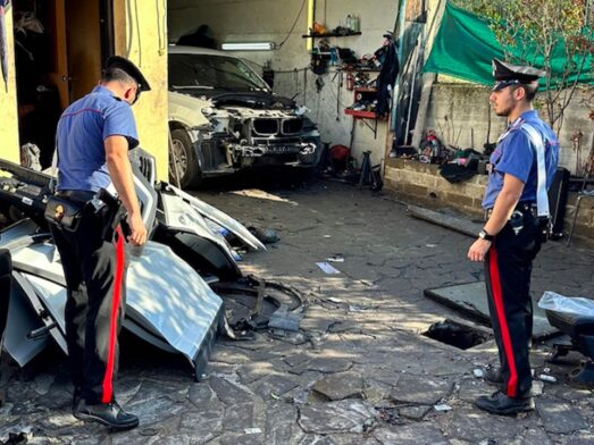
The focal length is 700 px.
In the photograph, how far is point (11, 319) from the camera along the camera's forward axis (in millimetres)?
4046

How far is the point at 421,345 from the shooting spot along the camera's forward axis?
193 inches

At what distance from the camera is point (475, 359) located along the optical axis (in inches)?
183

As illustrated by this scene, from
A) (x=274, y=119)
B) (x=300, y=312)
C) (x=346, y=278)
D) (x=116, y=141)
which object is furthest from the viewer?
(x=274, y=119)

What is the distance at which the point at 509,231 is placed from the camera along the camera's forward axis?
12.3ft

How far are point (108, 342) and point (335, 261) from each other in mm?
3636

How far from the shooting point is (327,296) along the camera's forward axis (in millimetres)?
5931

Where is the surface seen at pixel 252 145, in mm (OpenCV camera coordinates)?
(-617, -1068, 9732)

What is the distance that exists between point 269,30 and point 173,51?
3225 millimetres

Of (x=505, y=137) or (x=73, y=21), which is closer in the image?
(x=505, y=137)

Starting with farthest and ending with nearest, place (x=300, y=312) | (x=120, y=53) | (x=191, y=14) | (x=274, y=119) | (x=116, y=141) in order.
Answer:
(x=191, y=14) > (x=274, y=119) > (x=120, y=53) > (x=300, y=312) > (x=116, y=141)

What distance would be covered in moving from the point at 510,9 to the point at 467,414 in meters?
6.25

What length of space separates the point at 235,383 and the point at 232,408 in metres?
0.32

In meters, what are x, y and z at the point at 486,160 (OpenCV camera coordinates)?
(2.49, -0.81, 9.14)

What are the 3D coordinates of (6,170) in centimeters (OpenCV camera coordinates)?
(-213, -38, 514)

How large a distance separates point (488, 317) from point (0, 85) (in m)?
5.10

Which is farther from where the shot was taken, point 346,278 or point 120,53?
point 120,53

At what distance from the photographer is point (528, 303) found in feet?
12.9

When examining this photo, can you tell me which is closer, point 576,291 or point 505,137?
point 505,137

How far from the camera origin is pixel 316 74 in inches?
500

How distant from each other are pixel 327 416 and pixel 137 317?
1.28 metres

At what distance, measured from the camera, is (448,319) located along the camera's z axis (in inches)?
212

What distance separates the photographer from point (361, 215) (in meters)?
9.30
